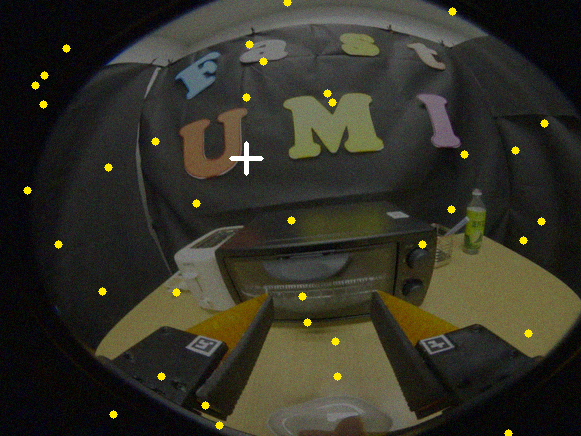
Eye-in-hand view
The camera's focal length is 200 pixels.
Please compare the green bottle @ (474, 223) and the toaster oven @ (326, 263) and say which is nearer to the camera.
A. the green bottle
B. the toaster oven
B. the toaster oven
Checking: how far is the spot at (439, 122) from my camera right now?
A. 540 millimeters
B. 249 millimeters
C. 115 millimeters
A. 540 millimeters
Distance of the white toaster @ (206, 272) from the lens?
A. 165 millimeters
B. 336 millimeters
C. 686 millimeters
B. 336 millimeters
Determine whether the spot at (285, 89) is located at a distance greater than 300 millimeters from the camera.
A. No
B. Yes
B. Yes
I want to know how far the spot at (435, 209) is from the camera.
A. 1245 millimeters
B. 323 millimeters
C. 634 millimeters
C. 634 millimeters
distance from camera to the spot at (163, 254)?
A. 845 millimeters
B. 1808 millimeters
A. 845 millimeters
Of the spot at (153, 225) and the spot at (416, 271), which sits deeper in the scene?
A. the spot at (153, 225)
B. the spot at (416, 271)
A. the spot at (153, 225)
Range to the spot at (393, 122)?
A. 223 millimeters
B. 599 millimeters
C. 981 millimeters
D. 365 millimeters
B. 599 millimeters
